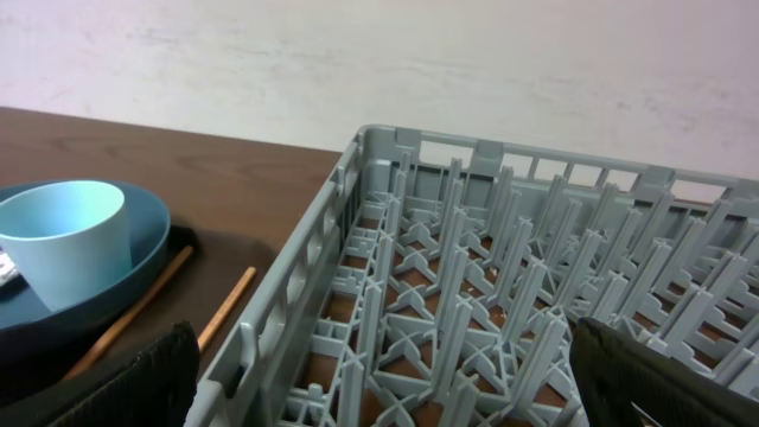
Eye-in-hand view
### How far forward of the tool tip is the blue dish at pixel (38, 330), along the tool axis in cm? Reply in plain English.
10.9 centimeters.

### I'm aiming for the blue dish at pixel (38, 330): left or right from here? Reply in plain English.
I'm going with left.

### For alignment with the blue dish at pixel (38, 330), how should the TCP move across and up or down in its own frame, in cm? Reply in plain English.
It's 20.8 centimeters left and 9.2 centimeters down in the gripper's frame.

